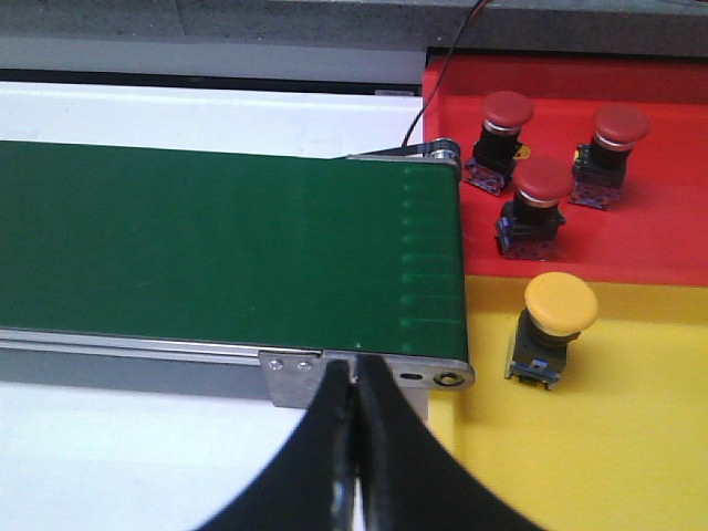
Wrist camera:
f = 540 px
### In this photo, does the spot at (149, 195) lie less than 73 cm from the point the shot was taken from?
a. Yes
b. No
a

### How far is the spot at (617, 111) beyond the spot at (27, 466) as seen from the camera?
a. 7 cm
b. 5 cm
a

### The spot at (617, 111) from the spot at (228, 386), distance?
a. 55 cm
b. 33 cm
b

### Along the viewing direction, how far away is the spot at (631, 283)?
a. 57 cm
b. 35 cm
b

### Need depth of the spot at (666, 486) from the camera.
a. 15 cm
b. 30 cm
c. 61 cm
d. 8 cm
b

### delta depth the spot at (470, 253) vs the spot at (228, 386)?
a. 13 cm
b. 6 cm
b

